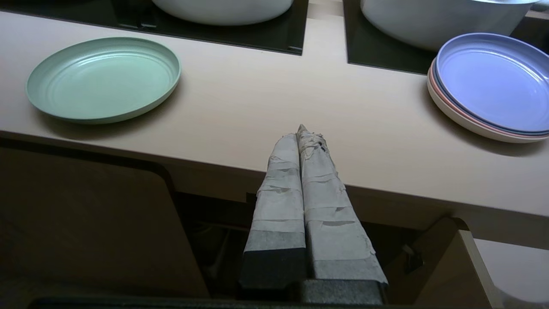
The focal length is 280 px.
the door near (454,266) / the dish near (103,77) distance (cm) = 54.0
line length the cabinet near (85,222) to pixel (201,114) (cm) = 26.9
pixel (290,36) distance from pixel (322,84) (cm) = 15.1
